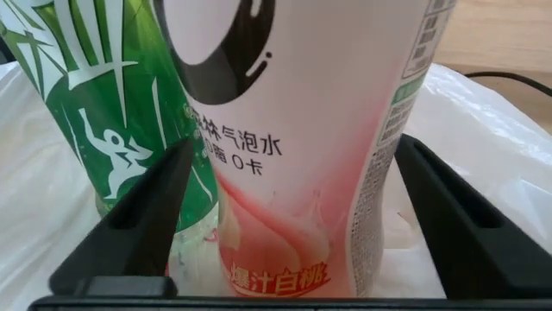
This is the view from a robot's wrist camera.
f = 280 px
<question>depth of the surface at column 135, row 44
No need to be exact.</question>
<answer>~9 centimeters</answer>
<question>I'm wondering how far the surface at column 35, row 205 is from the surface at column 96, row 84. No need to be exact.</question>
<answer>~11 centimeters</answer>
<question>Range to the surface at column 35, row 205? No need to be exact.</question>
<answer>~16 centimeters</answer>
<question>closest to cam between the surface at column 388, row 284 and the surface at column 281, row 276?</question>
<answer>the surface at column 281, row 276</answer>
<question>Who's closer to the camera, the surface at column 110, row 176 or the surface at column 448, row 34?</question>
<answer>the surface at column 110, row 176</answer>
